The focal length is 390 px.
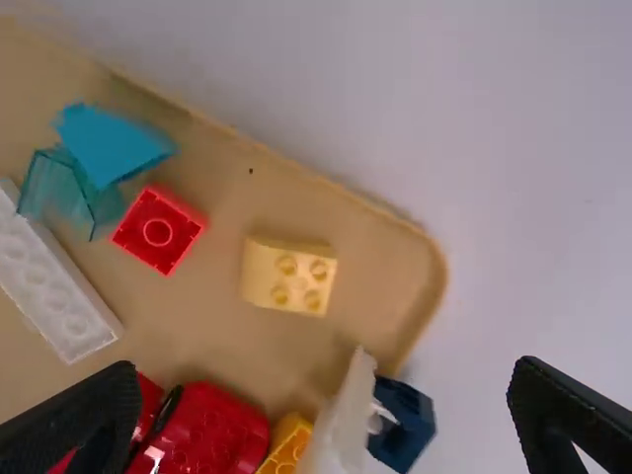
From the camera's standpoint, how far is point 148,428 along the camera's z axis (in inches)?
8.12

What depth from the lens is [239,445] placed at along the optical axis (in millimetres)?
215

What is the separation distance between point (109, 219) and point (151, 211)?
0.081ft

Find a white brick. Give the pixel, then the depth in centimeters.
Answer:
(54, 286), 19.7 centimeters

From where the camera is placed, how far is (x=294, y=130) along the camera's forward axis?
197mm

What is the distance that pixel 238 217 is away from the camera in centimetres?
20.6

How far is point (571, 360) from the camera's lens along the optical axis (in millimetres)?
250

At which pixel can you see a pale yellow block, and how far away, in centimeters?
(288, 277), 19.8 centimeters

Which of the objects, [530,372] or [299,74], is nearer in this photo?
[530,372]

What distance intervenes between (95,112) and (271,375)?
0.545 ft

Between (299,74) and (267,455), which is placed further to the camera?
(267,455)

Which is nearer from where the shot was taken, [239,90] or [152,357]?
[239,90]

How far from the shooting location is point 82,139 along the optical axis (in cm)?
16.2

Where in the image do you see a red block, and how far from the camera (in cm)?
(160, 230), 18.4 cm

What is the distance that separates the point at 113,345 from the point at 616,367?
31.9cm

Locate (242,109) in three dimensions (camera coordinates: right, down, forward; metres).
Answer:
(-0.041, -0.066, 0.193)

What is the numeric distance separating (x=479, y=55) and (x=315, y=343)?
0.590ft

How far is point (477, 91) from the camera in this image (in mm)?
200

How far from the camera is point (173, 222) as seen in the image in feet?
0.60

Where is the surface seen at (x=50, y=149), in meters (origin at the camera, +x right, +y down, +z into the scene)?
(-0.119, -0.040, 0.166)
